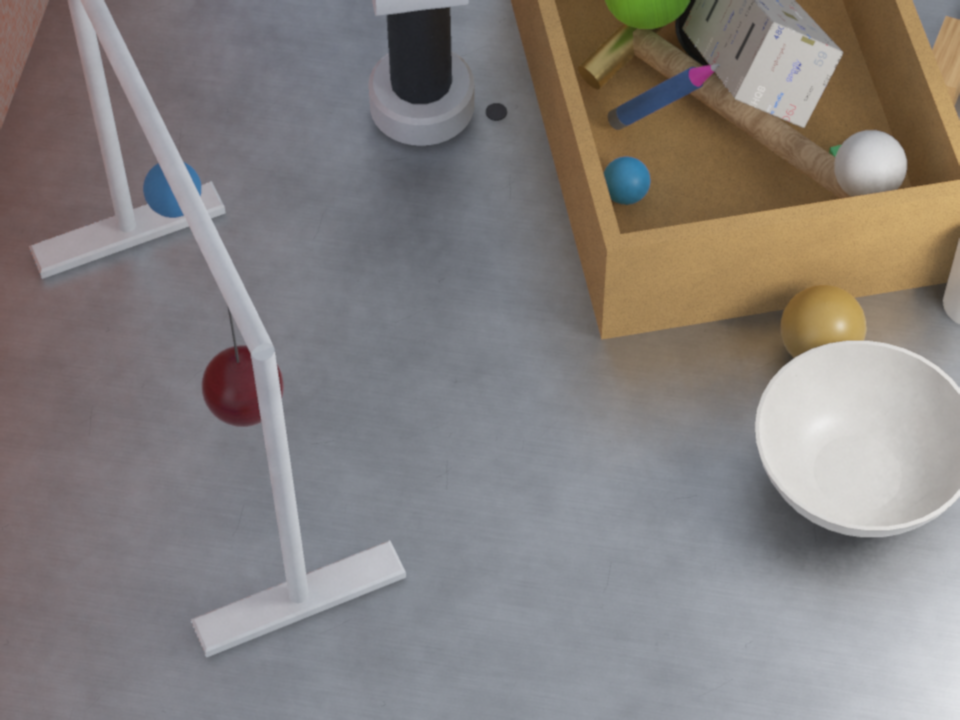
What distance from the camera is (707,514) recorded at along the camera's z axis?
1.823 metres

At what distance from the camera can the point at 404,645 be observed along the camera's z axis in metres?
1.764

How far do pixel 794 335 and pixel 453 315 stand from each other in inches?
10.84

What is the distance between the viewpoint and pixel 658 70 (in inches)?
80.05

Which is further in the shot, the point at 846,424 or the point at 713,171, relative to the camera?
the point at 713,171

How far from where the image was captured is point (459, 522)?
1.821 meters

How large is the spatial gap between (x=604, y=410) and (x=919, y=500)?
0.253 m

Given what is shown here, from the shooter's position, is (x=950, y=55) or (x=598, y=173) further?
(x=950, y=55)

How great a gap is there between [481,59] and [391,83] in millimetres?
106

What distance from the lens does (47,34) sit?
2.096m

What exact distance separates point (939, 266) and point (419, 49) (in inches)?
17.93

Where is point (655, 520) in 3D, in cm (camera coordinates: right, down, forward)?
(13.4, 12.2, 182.1)

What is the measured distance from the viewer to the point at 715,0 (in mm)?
1996

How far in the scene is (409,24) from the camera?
1921mm

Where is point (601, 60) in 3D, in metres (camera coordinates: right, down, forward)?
(0.103, -0.255, 2.032)

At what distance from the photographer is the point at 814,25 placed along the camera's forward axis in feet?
6.326
